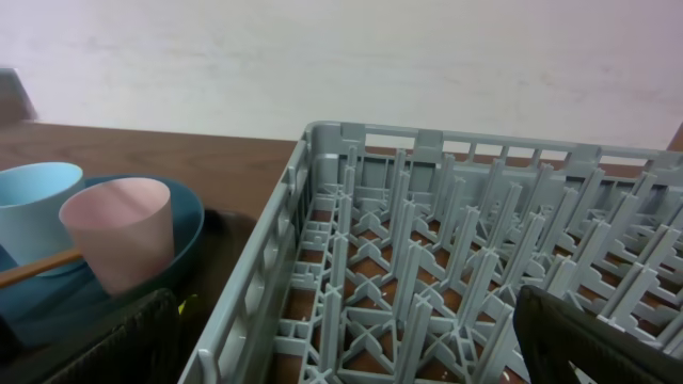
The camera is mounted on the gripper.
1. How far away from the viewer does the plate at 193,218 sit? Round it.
roughly 34 cm
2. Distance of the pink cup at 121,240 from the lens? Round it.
roughly 25 cm
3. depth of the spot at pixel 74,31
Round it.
roughly 54 cm
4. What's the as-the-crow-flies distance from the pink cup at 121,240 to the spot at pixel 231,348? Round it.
roughly 12 cm
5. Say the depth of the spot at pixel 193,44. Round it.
roughly 54 cm
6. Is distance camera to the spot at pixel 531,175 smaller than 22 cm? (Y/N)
N
